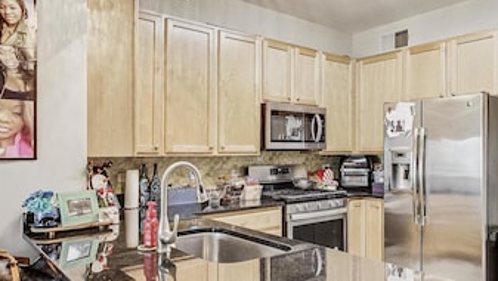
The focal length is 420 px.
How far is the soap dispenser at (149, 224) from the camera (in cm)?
186.7
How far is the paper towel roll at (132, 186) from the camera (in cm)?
295.6
